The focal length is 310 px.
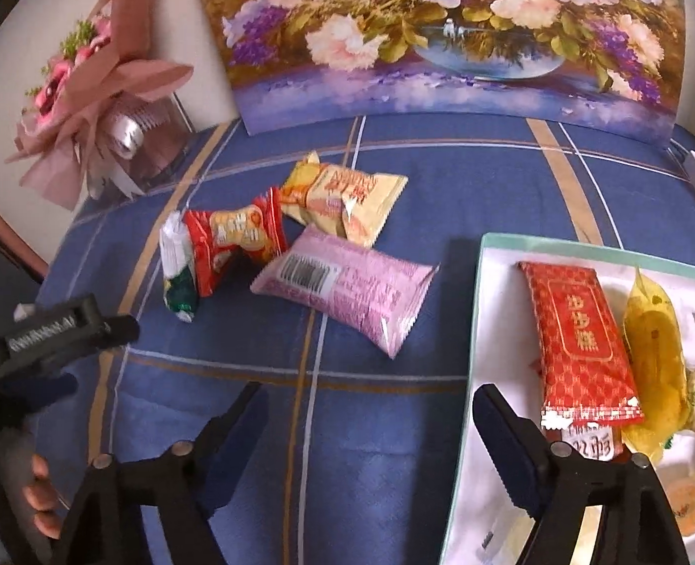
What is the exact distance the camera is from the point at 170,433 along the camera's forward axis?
0.190 metres

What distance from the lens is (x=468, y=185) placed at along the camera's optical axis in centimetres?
24.1

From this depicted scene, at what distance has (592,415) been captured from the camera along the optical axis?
98 millimetres

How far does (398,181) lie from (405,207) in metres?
0.031

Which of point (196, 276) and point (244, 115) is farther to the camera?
point (244, 115)

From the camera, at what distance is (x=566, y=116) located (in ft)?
0.849

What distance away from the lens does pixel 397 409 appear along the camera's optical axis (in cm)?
16.9

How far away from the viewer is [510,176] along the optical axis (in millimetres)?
238

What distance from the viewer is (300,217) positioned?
243 mm

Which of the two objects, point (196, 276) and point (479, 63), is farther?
point (479, 63)

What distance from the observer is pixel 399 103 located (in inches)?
12.22

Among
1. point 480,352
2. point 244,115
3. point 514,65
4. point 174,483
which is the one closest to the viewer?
point 174,483

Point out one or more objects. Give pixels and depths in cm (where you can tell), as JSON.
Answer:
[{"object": "red gold-patterned packet", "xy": [578, 339], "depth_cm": 12.5}, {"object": "blue tablecloth", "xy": [413, 189]}, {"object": "mint-rimmed white tray", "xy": [473, 349], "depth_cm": 14.9}, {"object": "yellow packet", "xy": [343, 194], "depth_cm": 21.0}, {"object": "pink packet", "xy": [348, 289], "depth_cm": 17.4}]

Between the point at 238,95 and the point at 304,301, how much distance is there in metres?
0.311

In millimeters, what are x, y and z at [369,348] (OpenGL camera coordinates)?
(14, -42, -193)

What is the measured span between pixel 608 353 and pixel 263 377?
0.214 m

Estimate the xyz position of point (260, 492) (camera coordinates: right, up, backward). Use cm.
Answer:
(-5.8, -13.2, -15.7)

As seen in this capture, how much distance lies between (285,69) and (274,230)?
0.225 m
